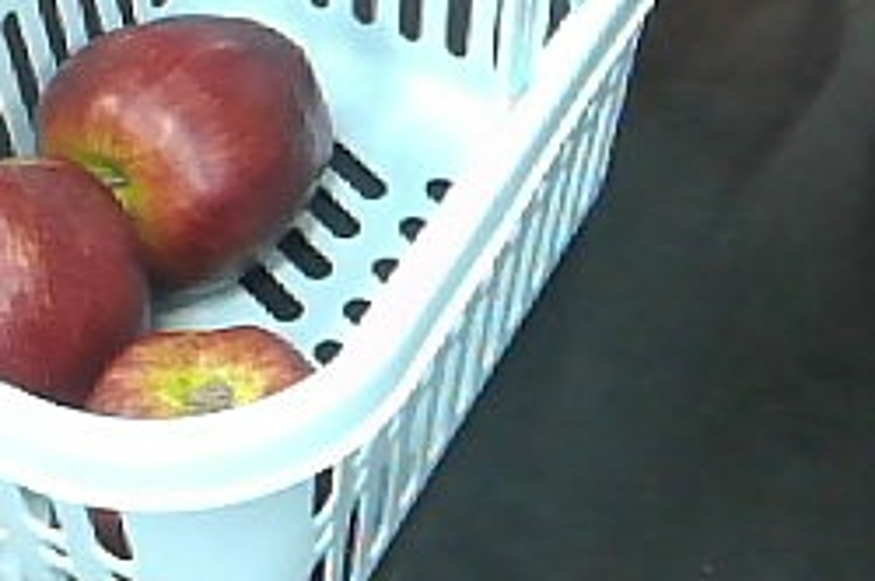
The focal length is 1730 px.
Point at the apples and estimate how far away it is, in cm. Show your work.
Location: (187, 138)
Opposite edges: (111, 32), (281, 227)
Span in pixels = √((281 − 111)² + (227 − 32)²) = 259 px
Actual span ≈ 6.9 cm
Depth = focal length × actual span ÷ span in pixels = 1730 × 6.9 ÷ 259 = 46.1 cm
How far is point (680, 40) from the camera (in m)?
0.605
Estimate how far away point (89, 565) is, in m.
0.345
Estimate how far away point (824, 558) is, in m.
0.471
